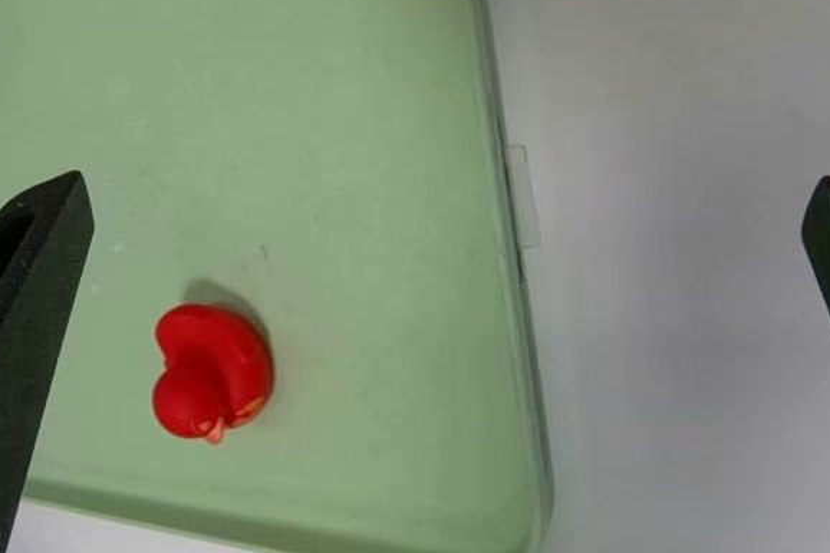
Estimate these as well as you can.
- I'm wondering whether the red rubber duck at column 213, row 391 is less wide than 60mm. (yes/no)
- Yes.
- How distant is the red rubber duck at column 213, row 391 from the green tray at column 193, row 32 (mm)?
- 133mm.
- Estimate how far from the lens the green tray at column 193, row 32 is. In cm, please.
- 34.7cm.
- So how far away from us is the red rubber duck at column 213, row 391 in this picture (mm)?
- 331mm.
